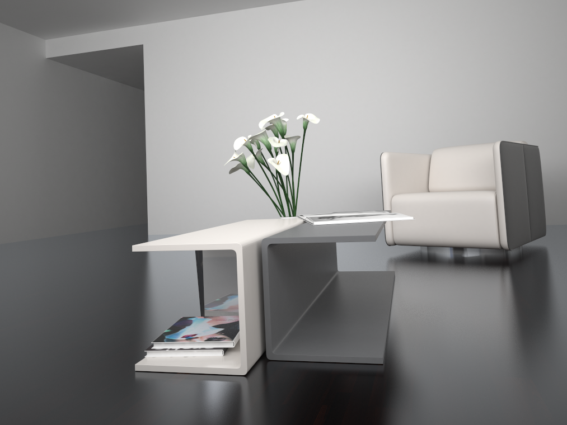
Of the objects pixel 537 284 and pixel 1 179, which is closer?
pixel 537 284

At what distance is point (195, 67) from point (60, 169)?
2.34m

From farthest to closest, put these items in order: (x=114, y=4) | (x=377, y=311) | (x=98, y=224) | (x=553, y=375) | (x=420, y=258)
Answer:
(x=98, y=224) → (x=114, y=4) → (x=420, y=258) → (x=377, y=311) → (x=553, y=375)

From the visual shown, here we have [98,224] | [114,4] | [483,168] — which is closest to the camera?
[483,168]

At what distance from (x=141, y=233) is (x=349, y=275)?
13.8 ft

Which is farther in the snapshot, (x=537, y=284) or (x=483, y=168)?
(x=483, y=168)

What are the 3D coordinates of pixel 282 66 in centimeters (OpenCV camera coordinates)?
(-1, -159, 524)

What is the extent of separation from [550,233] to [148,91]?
14.4 ft

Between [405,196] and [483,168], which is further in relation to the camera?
[483,168]

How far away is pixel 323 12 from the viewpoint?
16.7ft

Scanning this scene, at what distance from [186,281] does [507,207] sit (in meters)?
1.78

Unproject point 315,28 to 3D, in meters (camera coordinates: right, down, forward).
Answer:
(0.35, -1.97, 5.12)

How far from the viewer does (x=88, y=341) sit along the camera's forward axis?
1585 millimetres

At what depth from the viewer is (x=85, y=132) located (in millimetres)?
6846

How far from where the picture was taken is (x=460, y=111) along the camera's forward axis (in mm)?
4773

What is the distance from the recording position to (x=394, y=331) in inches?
60.2

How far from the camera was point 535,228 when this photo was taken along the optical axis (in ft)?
10.3

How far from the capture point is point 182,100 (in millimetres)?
5591

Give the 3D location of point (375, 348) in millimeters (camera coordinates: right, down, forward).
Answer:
(241, 350, 1336)

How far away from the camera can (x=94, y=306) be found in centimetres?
209

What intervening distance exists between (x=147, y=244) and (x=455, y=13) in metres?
4.51

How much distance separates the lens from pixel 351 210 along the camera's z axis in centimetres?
513

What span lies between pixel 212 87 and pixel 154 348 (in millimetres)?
4505
